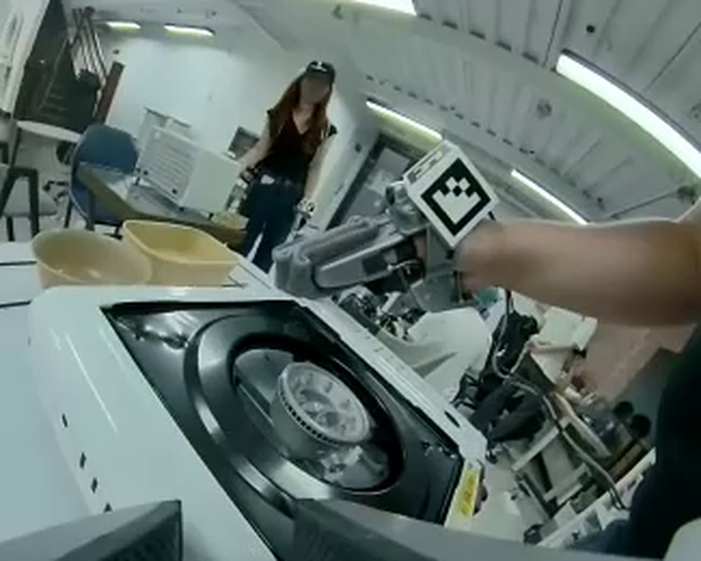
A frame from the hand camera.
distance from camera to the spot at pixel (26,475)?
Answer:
Roughly 10.0 cm.
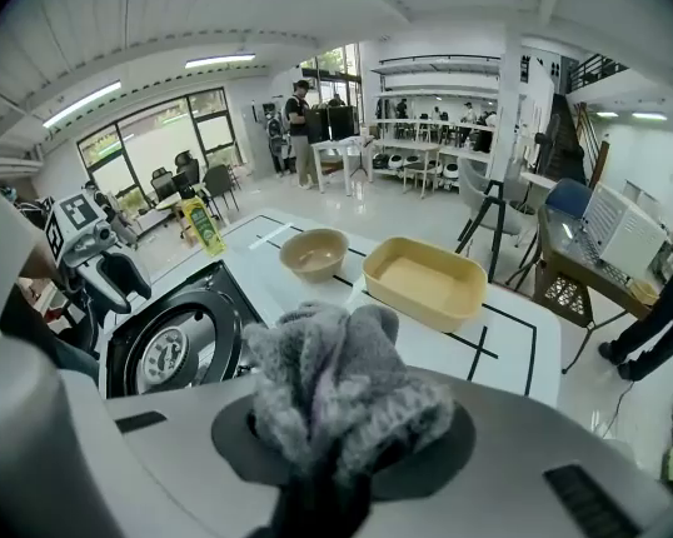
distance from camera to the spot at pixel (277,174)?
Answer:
Roughly 424.0 cm.
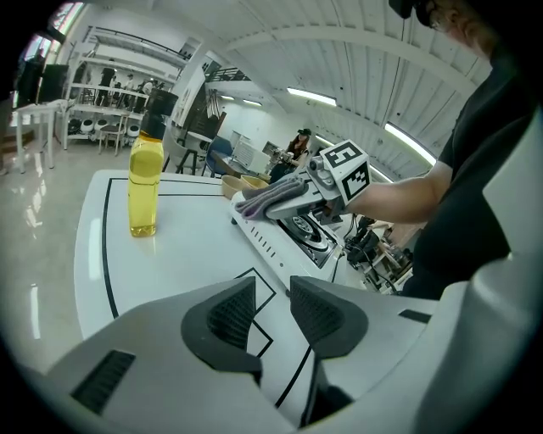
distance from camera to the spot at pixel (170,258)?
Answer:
Roughly 17.0 cm.
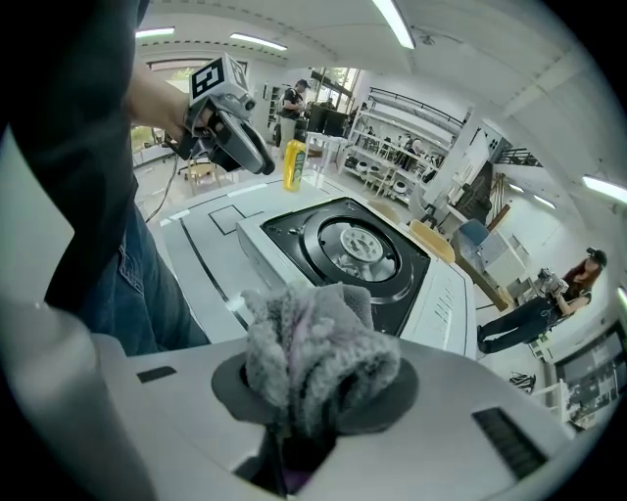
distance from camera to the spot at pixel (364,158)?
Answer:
Roughly 324.0 cm.
